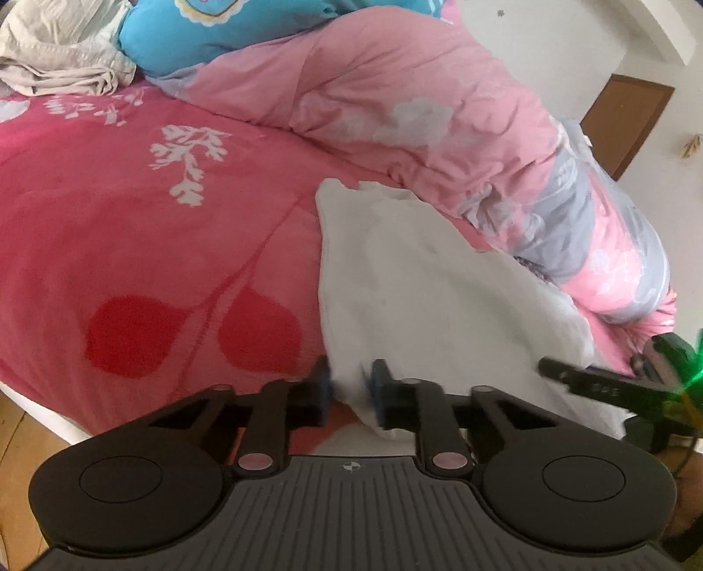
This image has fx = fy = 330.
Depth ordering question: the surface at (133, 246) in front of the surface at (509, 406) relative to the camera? no
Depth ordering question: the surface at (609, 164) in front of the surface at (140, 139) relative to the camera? no
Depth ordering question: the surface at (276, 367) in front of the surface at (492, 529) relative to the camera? no
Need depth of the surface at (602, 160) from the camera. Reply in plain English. Looking through the camera, the surface at (602, 160) is about 178.7 cm away.
